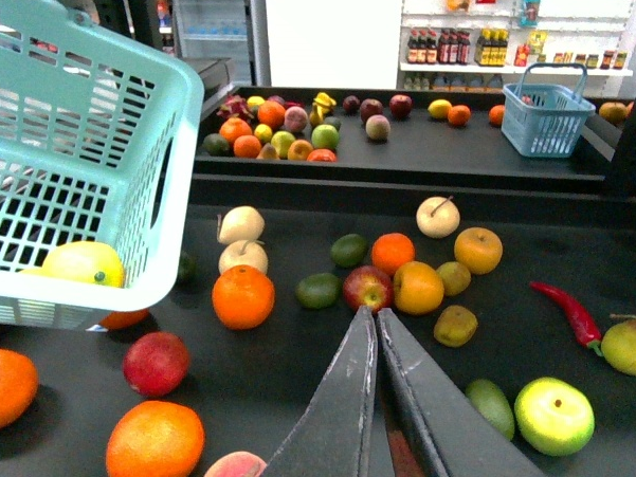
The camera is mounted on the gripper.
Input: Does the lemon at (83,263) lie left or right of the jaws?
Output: left
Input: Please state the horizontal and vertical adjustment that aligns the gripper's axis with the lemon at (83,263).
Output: left 23.7 centimetres / down 14.8 centimetres
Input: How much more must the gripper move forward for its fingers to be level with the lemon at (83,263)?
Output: 23.4 centimetres
